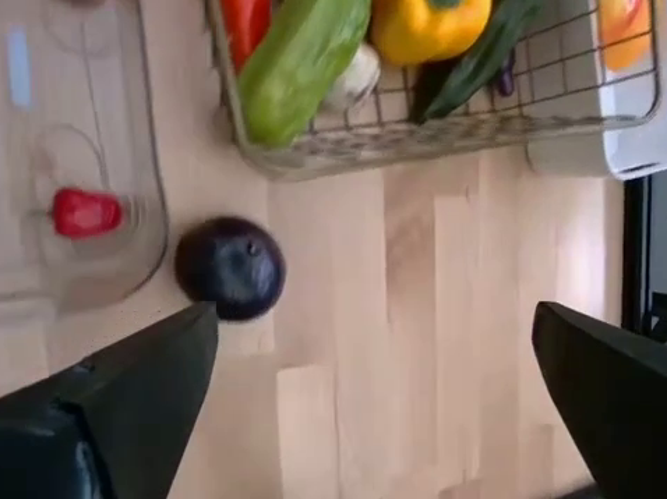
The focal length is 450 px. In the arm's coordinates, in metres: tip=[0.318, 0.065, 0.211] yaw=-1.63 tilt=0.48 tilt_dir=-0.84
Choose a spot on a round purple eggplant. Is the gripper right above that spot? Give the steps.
Round purple eggplant: pixel (230, 265)
Spot straight below the gripper: (256, 277)
Gap right in the image ~ -0.014 m
Gap up in the image ~ 0.007 m
Image right, in the arm's axes = (cos(yaw), sin(yaw)) = (cos(-1.63), sin(-1.63)) = (-0.059, -0.998)
Image up, in the arm's axes = (-sin(yaw), cos(yaw)) = (0.998, -0.059)
Move = gap right * image right + gap up * image up = -0.014 * (-0.059, -0.998) + 0.007 * (0.998, -0.059) = (0.008, 0.014) m
Target = tip + move = (0.318, 0.065) + (0.008, 0.014) = (0.326, 0.079) m
Length of the move = sqrt(0.008**2 + 0.014**2) = 0.016 m
Lined up (within 0.02 m)? 0.016 < 0.02, so yes
